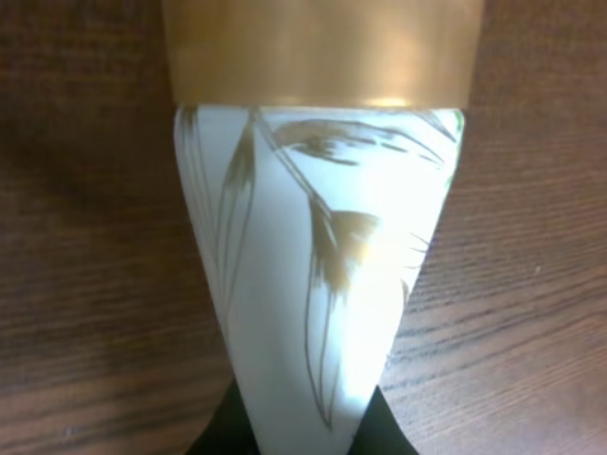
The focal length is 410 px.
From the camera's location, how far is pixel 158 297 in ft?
0.319

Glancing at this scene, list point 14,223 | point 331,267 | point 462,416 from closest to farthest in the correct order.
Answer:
1. point 331,267
2. point 14,223
3. point 462,416

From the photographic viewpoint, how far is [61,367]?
9.2 centimetres

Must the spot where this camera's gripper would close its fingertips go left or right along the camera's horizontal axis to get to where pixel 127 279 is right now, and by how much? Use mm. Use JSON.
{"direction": "left", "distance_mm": 39}

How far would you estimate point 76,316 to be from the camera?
0.090 m

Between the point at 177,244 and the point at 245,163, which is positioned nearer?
the point at 245,163

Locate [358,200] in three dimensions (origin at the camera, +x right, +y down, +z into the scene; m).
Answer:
(0.008, -0.004, 0.061)

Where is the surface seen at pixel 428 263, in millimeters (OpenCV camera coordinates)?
(40, 12, 132)

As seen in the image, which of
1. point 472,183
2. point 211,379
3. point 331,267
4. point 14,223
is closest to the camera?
point 331,267

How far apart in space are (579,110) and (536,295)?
0.071 m

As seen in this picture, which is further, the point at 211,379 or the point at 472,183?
the point at 472,183

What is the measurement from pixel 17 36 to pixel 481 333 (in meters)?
0.161

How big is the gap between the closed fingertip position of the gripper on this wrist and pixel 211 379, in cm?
2.7

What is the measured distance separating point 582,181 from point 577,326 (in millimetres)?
67

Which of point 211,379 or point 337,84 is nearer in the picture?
point 337,84

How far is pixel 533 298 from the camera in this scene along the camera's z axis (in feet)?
0.530

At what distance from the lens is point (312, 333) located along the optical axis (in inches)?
2.40

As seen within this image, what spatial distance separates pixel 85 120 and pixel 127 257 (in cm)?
3.0

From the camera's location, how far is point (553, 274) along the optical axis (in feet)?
0.537

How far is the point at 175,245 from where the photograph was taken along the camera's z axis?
9.6 cm

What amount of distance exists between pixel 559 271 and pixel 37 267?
0.178m

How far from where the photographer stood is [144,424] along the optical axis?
103 millimetres

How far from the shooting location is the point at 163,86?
0.286 ft

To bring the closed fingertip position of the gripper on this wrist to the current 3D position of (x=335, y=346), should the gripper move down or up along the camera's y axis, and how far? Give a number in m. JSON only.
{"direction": "up", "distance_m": 0.017}

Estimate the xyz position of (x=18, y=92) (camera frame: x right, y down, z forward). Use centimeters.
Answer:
(-5.4, -2.6, 7.6)

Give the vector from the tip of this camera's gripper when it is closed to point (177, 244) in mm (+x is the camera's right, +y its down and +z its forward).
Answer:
(-28, -31, 1)
